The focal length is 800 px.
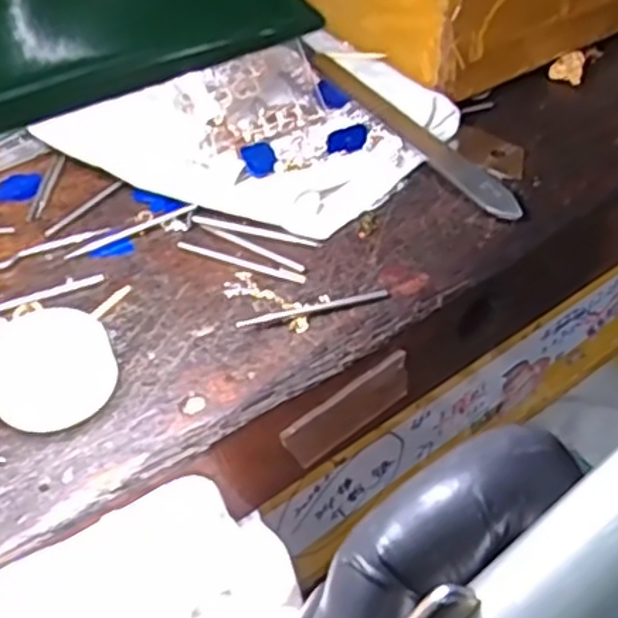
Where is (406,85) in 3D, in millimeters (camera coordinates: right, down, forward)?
(35, -79, 291)

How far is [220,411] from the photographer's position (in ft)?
0.69

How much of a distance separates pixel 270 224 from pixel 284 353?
0.05 meters

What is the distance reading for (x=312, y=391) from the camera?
0.728 feet

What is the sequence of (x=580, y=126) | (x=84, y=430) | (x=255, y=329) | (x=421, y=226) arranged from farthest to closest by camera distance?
(x=580, y=126) → (x=421, y=226) → (x=255, y=329) → (x=84, y=430)

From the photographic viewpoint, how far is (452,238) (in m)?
0.25

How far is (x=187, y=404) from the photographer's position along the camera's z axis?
21.2cm

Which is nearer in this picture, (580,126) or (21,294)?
(21,294)

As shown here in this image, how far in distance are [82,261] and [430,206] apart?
0.364 feet

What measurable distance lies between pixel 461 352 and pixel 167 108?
135 millimetres

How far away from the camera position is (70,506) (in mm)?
192

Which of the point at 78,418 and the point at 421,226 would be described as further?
the point at 421,226

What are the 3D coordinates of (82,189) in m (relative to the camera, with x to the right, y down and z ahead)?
(-0.075, -0.039, 0.279)

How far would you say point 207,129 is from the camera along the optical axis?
287 mm

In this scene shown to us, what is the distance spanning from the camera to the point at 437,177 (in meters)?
0.27

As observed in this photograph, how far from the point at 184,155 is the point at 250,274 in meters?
0.06

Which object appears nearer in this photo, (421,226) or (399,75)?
(421,226)

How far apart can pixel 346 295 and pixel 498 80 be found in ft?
0.39

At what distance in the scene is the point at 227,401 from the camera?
0.21 meters

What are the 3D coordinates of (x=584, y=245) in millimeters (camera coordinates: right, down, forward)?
(94, -22, 268)

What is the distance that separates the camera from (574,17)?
300mm

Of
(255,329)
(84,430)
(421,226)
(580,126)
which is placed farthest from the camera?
(580,126)

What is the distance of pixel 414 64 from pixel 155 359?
145mm
